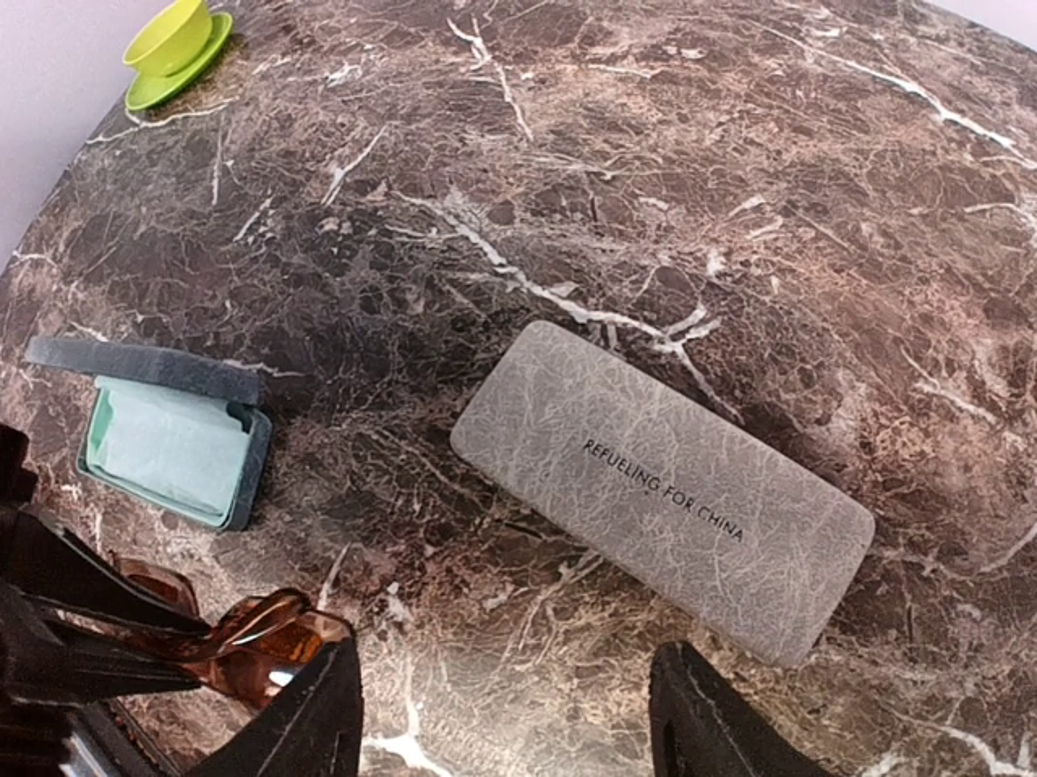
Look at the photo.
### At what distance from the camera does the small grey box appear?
Looks like 180 millimeters.

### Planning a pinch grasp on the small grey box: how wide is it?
Maybe 64 millimeters.

